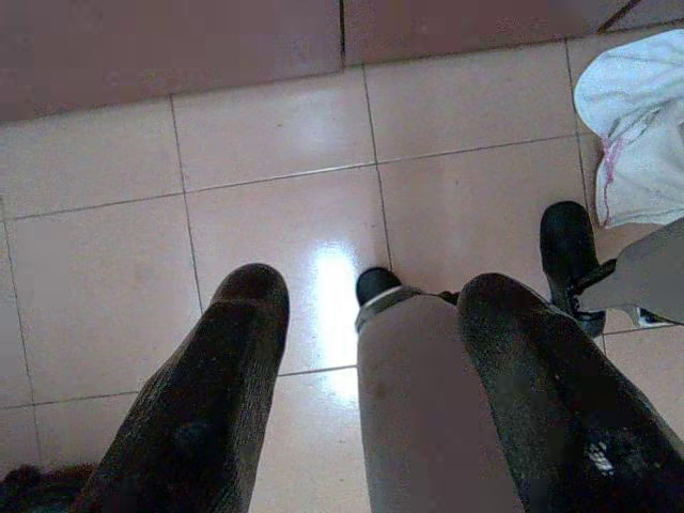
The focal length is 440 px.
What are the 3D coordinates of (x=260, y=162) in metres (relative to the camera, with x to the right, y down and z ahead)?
(-0.131, -0.139, 0.653)

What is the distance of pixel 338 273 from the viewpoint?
0.657m

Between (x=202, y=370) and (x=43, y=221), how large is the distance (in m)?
0.768

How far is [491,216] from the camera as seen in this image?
0.642 metres

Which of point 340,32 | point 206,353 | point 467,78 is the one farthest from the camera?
point 467,78

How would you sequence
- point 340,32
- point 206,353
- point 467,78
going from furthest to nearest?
point 467,78
point 340,32
point 206,353

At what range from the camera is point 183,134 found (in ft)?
2.153

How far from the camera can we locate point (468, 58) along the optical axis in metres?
0.634

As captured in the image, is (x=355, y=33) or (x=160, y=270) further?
(x=160, y=270)

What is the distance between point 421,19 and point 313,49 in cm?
13.2

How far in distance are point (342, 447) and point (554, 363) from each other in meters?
0.668

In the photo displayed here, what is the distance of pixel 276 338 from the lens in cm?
9.0

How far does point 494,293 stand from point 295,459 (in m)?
0.672

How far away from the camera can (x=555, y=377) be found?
0.214 feet

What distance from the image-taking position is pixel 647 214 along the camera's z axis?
0.624m

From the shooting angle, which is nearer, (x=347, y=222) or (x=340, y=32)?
(x=340, y=32)

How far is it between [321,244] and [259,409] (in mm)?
584

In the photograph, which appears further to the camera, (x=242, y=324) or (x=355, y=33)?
(x=355, y=33)

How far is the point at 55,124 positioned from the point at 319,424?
621mm

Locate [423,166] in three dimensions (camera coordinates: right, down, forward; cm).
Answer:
(11.5, -13.2, 64.3)

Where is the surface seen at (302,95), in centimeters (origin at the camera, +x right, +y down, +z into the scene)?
(-6.5, -23.8, 64.5)

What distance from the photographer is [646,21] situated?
1.931 feet

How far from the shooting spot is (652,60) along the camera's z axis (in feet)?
2.052
